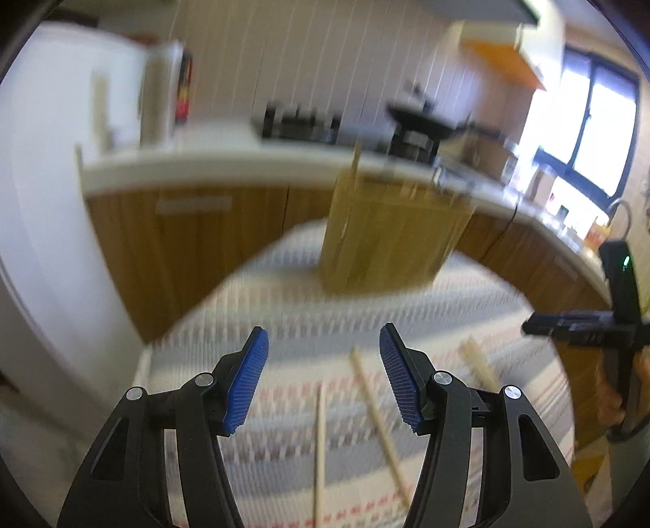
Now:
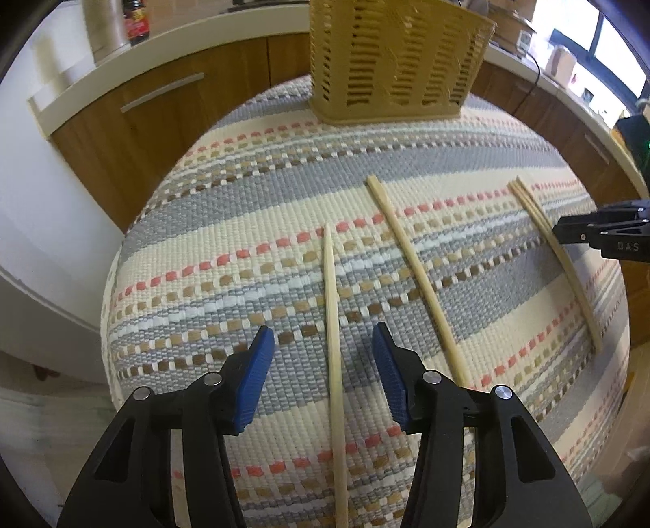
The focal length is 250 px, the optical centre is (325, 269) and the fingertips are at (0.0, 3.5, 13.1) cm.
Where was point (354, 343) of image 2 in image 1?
[333, 460]
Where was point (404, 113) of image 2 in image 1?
[389, 287]
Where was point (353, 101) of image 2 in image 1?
[352, 277]
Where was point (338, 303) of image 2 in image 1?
[325, 434]
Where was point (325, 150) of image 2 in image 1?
[326, 318]
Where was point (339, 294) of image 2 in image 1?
[325, 429]
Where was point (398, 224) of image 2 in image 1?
[368, 386]
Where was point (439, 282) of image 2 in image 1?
[391, 426]
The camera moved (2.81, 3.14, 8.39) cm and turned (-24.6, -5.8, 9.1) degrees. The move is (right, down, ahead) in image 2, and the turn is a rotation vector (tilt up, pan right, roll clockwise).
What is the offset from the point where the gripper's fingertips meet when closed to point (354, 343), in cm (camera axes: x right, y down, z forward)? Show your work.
Same point in image 1: (333, 460)
Lens distortion: too large to triangulate
Depth ≈ 12.9 cm
Right of the camera ≈ 1.6 cm
Down from the camera ≈ 4.0 cm
From the fingertips = (right, down, depth) - fingertips = (1.6, 4.0, 12.9) - (0.0, 3.5, 13.1) = (1.6, 0.5, -0.2) cm
Between the fingers? yes
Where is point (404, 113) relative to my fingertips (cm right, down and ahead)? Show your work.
Same point in image 1: (389, 287)
Lens distortion: too large to triangulate
Depth ≈ 21.1 cm
Right of the camera ≈ 8.1 cm
Down from the camera ≈ -16.0 cm
From the fingertips = (right, down, depth) - fingertips = (8.1, -16.0, 21.1) - (0.0, 3.5, 13.1) = (8.1, -19.5, 8.0) cm
Between the fingers? no
